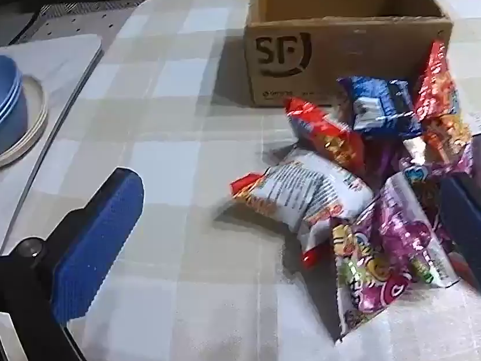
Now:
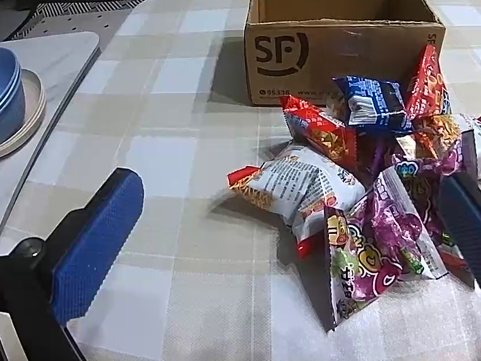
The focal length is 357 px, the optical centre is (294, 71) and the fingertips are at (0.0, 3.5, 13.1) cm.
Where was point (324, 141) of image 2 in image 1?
[329, 146]
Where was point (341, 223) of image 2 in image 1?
[347, 233]
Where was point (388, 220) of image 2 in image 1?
[396, 228]
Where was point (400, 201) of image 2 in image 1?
[409, 207]
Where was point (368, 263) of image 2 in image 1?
[376, 272]
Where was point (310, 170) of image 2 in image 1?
[314, 178]
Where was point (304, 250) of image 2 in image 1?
[310, 260]
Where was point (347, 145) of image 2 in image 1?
[353, 150]
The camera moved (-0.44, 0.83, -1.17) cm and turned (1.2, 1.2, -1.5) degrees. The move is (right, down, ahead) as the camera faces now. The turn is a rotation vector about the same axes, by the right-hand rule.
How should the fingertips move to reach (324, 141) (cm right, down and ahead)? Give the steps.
In image 1: (329, 146)
Lens distortion: small
Corrected for the turn = (329, 146) rotated by (-1.2, -1.2, 1.5) degrees = (320, 154)
Shift in y = 154 − 141 = 13 px
Pixels from centre = 154 − 71 = 83 px
Depth = (focal length × move down − pixels from centre × move ahead) / shift = (357 × 0.83 − 83 × (-1.17)) / 13 = (296.31 − (-97.11)) / 13 = 393.42 / 13 = 30.3 cm
Right of the camera = (x − centre x) × depth / focal length = (324 − 294) × 30.3 / 357 = 2.5 cm
Down from the camera = (y − centre y) × depth / focal length = (141 − 71) × 30.3 / 357 = 5.9 cm
Offset = (right, down, depth) − fingertips = (2.5, 5.9, 30.3) − (0.0, 3.5, 13.1) = (2.5, 2.4, 17.2) cm
Between the fingers? no
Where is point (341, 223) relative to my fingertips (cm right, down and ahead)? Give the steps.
In image 1: (347, 233)
Lens distortion: too large to triangulate
Depth ≈ 23.3 cm
Right of the camera ≈ 3.3 cm
Down from the camera ≈ 10.7 cm
Offset = (right, down, depth) − fingertips = (3.3, 10.7, 23.3) − (0.0, 3.5, 13.1) = (3.3, 7.2, 10.2) cm
Between the fingers? no
